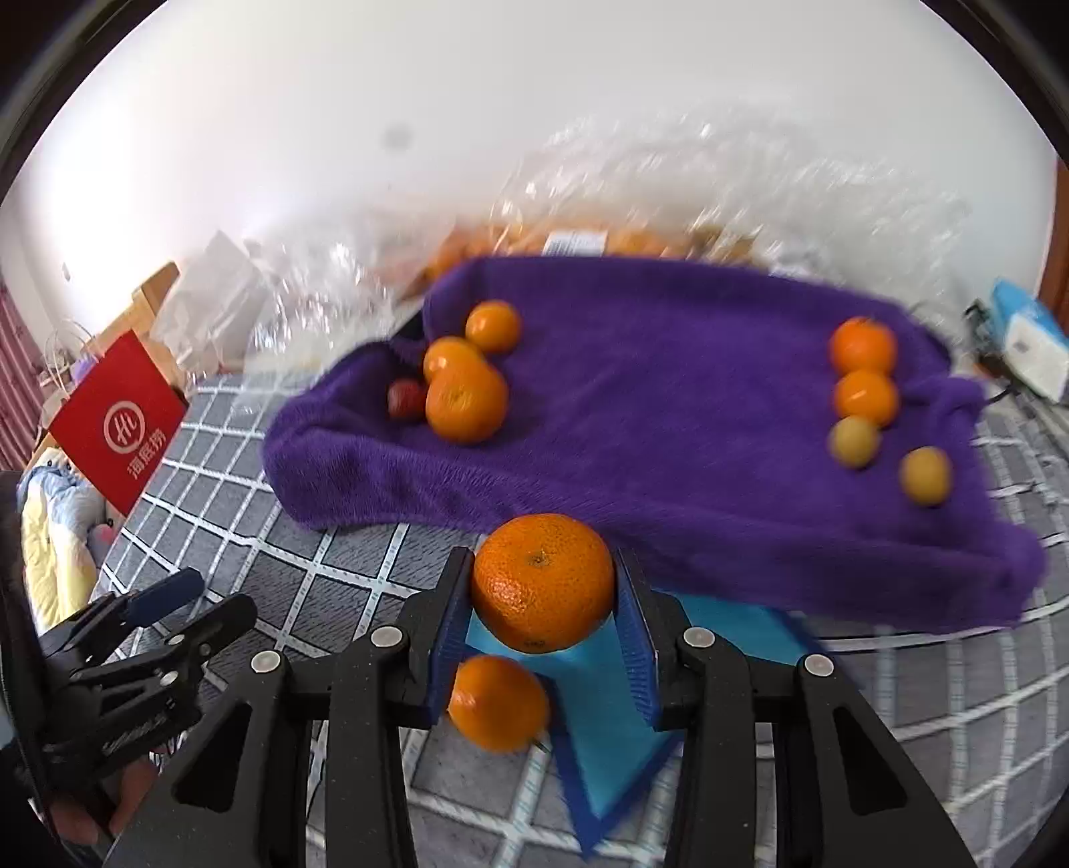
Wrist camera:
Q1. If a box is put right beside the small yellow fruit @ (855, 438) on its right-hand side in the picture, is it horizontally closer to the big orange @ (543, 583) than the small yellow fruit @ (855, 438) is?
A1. no

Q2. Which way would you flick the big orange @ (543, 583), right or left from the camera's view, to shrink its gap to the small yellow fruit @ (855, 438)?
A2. right

